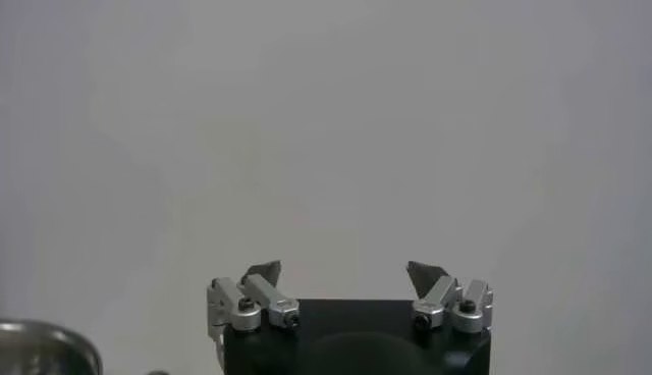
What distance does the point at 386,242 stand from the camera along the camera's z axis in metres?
0.441

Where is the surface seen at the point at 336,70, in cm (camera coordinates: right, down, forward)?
(0.9, -15.8, 44.1)

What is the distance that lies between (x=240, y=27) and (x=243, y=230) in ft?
0.949

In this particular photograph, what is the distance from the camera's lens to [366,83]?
434 mm

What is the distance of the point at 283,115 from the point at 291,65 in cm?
6.8

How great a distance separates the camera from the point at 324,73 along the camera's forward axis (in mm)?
447

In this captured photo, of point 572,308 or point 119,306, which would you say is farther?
point 119,306

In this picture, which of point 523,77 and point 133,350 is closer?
point 523,77

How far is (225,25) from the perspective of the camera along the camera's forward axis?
473mm

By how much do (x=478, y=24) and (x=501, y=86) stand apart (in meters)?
0.083

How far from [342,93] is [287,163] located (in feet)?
0.395

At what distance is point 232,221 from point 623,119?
1.744ft

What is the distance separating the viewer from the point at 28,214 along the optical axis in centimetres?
54.2

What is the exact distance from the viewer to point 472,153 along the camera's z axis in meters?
0.429

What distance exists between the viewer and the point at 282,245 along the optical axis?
0.476 m

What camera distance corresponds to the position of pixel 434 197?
43.4 cm

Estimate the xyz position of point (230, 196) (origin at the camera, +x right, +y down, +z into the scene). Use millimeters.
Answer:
(-145, 7, 494)

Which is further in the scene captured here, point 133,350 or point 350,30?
point 133,350

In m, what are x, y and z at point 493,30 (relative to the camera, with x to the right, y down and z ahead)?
(0.206, -0.203, 0.422)

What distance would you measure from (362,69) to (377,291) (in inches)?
11.43

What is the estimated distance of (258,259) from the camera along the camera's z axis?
0.490 m
